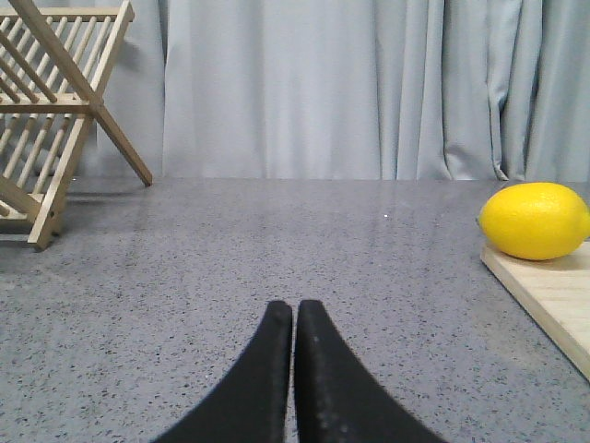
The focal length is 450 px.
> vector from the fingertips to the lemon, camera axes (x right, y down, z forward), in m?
(0.191, -0.019, 0.253)
